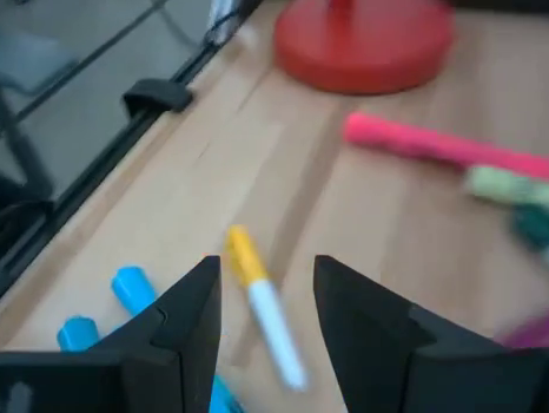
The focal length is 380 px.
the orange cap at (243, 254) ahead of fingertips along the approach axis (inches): 3
